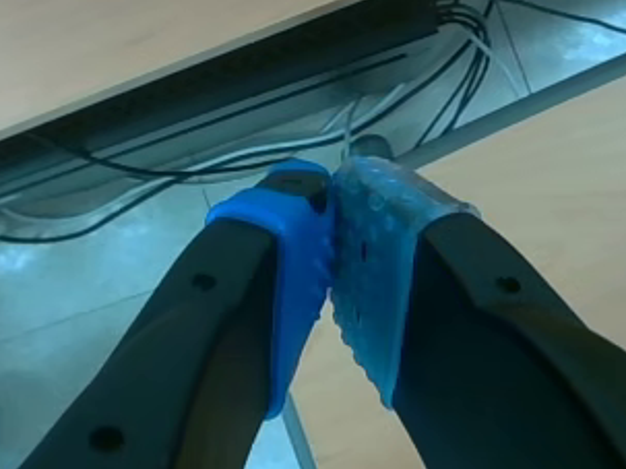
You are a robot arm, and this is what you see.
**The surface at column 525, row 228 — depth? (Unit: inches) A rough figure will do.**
14 inches

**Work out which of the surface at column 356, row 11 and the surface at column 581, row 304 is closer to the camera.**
the surface at column 581, row 304

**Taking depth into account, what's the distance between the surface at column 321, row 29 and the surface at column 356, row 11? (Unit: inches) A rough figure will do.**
1 inch

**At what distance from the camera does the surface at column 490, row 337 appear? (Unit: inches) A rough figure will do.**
4 inches

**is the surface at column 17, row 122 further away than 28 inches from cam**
nope

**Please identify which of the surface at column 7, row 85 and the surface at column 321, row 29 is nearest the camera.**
the surface at column 7, row 85

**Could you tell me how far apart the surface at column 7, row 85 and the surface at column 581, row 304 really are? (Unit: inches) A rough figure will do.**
11 inches

